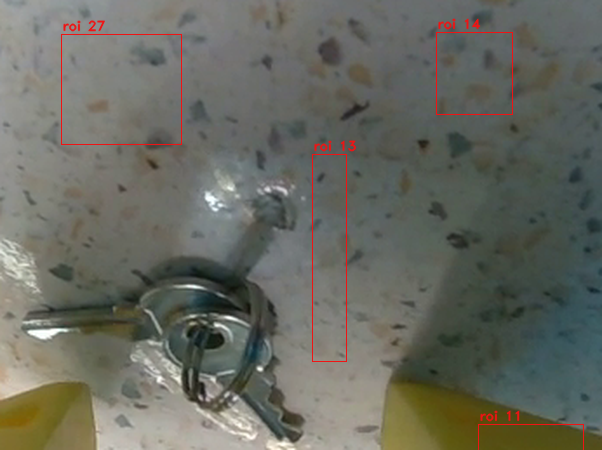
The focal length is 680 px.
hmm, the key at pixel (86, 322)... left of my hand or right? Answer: left
